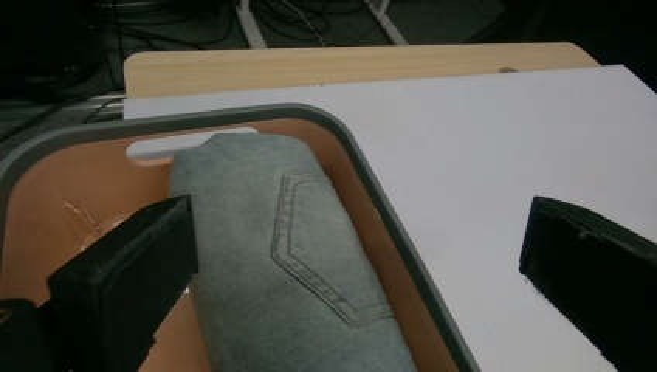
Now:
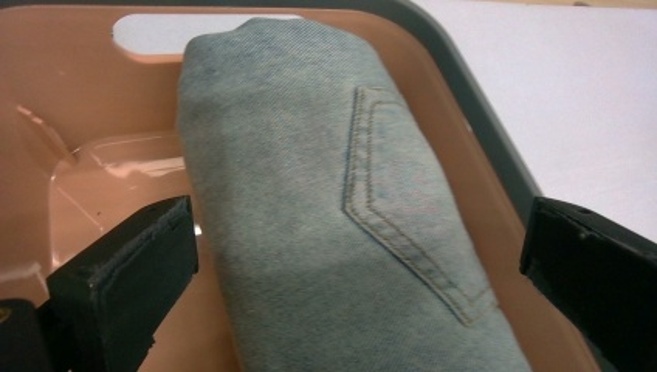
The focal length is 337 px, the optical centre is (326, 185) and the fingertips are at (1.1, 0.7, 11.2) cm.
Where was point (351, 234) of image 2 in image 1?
[275, 271]
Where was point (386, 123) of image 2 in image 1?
[305, 196]
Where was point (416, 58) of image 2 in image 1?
[334, 146]
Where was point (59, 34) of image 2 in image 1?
[94, 158]
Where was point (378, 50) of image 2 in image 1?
[308, 143]
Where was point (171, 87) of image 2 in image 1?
[164, 181]
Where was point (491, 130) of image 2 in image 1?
[379, 197]
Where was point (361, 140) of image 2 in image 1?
[286, 209]
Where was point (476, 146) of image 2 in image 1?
[372, 206]
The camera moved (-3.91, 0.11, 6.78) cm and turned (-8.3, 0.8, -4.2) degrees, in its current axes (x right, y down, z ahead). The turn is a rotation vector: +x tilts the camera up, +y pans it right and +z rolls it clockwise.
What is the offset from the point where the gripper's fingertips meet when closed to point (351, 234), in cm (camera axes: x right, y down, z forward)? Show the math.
Match in image 1: (275, 271)
Lens distortion: small
With the camera's turn undone = (275, 271) rotated by (8.3, -0.8, 4.2) degrees = (267, 217)
Shift in x = 267 - 351 = -84 px
Pixels from centre = 267 - 326 = -59 px
Depth = (focal length * move right - pixels from centre * move ahead) / shift = (337 * (-3.91) - (-59) * 6.78) / (-84) = (-1317.67 - (-400.02)) / (-84) = -917.65 / (-84) = 10.9 cm
Right of the camera = (x - centre x) * depth / focal length = (351 - 326) * 10.9 / 337 = 0.8 cm
Down from the camera = (y - centre y) * depth / focal length = (234 - 185) * 10.9 / 337 = 1.6 cm
From the fingertips = (right, down, depth) - fingertips = (0.8, 1.6, 10.9) - (1.1, 0.7, 11.2) = (-0.3, 0.9, -0.3) cm
If I closed now, would that point be between the fingertips? yes
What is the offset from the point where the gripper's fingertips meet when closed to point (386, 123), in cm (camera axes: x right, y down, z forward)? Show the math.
Match in image 1: (305, 196)
Lens distortion: small
With the camera's turn undone = (305, 196) rotated by (8.3, -0.8, 4.2) degrees = (301, 145)
Shift in x = 301 - 386 = -85 px
Pixels from centre = 301 - 326 = -25 px
Depth = (focal length * move right - pixels from centre * move ahead) / shift = (337 * (-3.91) - (-25) * 6.78) / (-85) = (-1317.67 - (-169.5)) / (-85) = -1148.17 / (-85) = 13.5 cm
Right of the camera = (x - centre x) * depth / focal length = (386 - 326) * 13.5 / 337 = 2.4 cm
Down from the camera = (y - centre y) * depth / focal length = (123 - 185) * 13.5 / 337 = -2.5 cm
From the fingertips = (right, down, depth) - fingertips = (2.4, -2.5, 13.5) - (1.1, 0.7, 11.2) = (1.3, -3.2, 2.3) cm
If I closed now, would that point be between the fingertips? no
